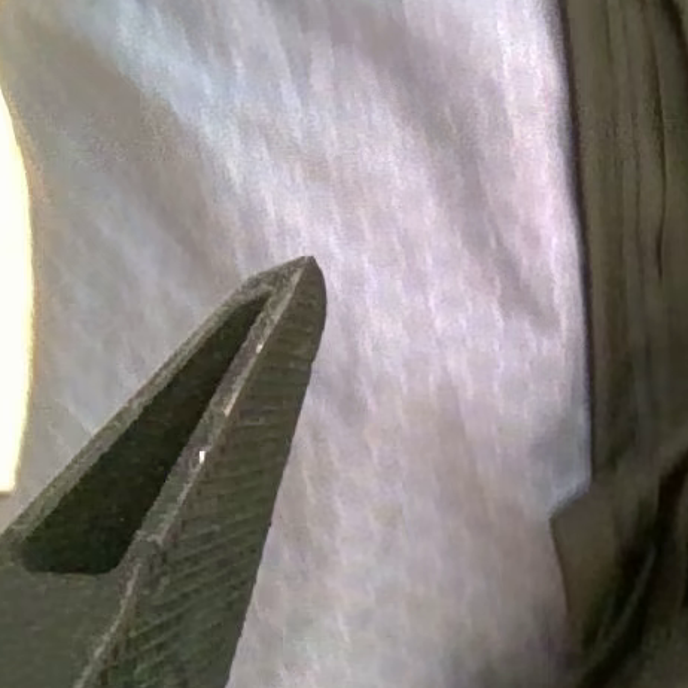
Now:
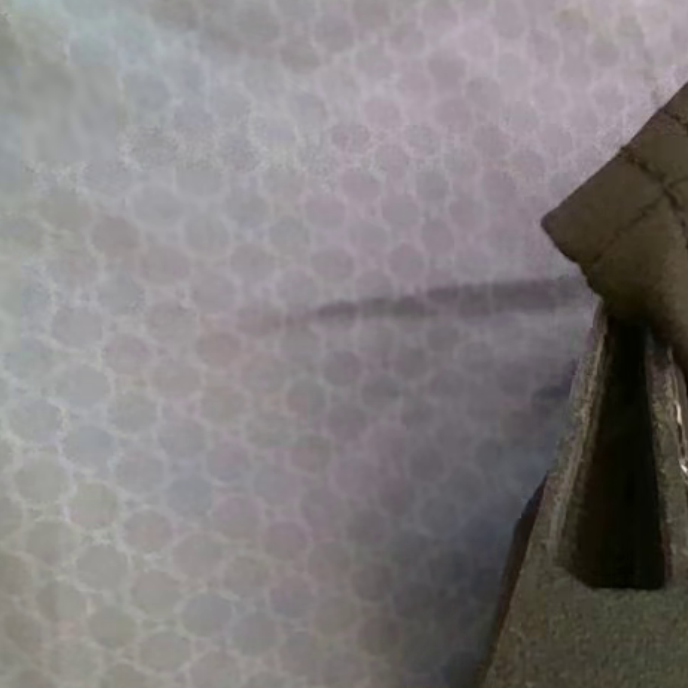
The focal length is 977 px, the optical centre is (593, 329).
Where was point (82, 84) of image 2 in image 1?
out of view
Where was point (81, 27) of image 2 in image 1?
out of view
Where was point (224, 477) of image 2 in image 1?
out of view
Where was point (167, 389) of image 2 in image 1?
out of view
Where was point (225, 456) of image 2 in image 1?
out of view
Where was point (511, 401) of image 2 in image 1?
out of view
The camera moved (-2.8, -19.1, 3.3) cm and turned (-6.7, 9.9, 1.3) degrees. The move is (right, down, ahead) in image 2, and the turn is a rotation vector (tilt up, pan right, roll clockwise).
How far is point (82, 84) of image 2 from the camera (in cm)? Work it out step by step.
Same point in image 1: out of view, so can't triangulate
Depth ≈ 14.5 cm
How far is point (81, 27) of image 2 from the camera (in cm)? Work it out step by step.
Same point in image 1: out of view, so can't triangulate
Depth ≈ 14.5 cm
